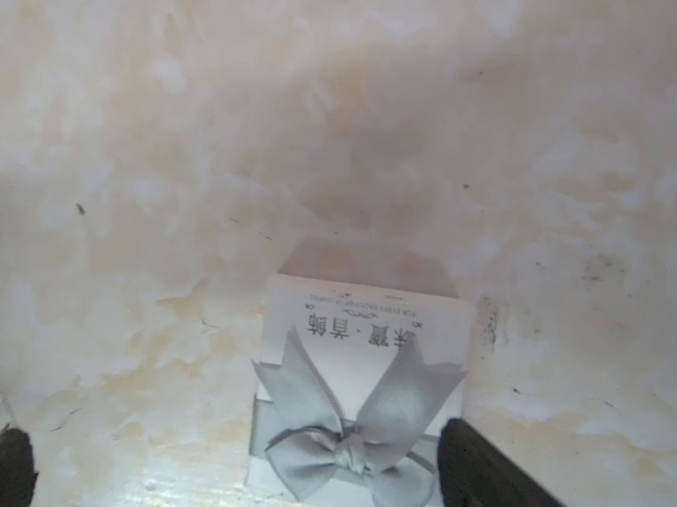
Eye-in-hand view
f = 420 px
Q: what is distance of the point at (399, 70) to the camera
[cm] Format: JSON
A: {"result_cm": 18.8}
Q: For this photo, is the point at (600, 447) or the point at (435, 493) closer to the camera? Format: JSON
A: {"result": "point at (435, 493)"}
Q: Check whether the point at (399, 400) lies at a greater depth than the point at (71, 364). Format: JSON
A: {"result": false}
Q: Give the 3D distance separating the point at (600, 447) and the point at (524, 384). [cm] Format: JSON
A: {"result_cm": 2.9}
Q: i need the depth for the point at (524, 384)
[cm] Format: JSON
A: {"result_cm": 18.4}
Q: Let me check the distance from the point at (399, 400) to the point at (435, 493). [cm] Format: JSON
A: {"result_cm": 2.8}
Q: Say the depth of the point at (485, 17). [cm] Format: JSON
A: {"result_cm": 18.8}
